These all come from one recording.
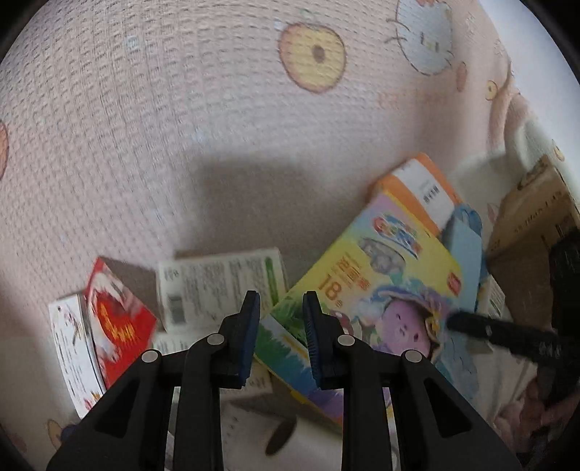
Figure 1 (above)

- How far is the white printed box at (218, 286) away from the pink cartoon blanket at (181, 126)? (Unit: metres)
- 0.098 metres or so.
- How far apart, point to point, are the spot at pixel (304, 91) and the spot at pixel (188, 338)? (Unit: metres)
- Somewhere around 0.183 metres.
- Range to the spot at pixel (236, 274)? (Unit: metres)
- About 0.137 metres from the camera.
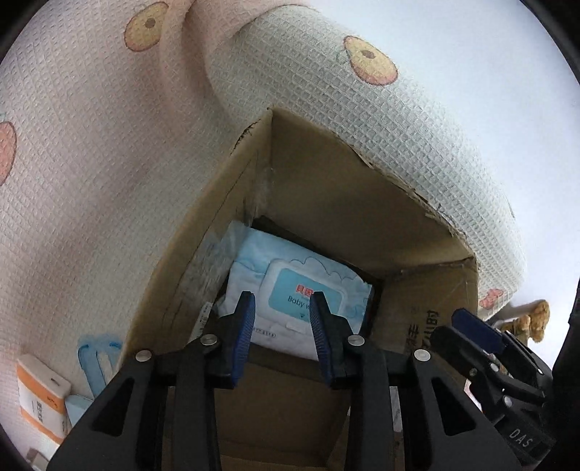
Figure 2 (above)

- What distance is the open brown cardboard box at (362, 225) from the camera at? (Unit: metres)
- That's 0.197 metres.
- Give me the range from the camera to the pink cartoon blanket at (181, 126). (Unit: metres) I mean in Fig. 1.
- The pink cartoon blanket at (181, 126) sits about 0.104 metres away.
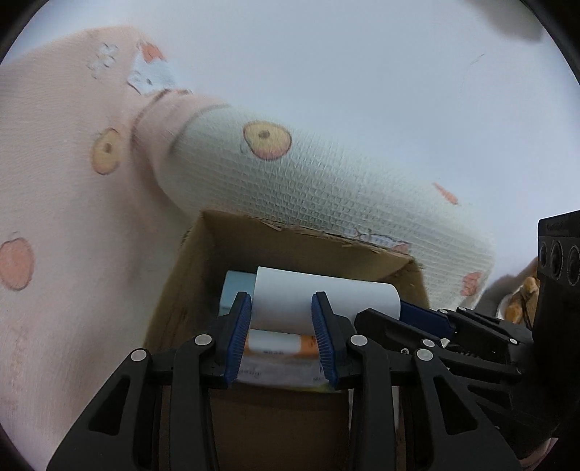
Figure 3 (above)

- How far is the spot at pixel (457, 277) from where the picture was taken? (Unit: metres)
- 0.269 metres from the camera.
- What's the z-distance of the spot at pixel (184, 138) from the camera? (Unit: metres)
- I'd estimate 0.230 metres.
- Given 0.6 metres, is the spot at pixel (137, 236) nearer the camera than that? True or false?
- true
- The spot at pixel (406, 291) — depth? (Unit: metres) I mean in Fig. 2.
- Approximately 0.228 metres.
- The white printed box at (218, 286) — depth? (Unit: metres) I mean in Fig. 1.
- Looks like 0.131 metres.
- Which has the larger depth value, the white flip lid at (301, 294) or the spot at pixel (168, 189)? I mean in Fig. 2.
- The spot at pixel (168, 189) is the more distant one.
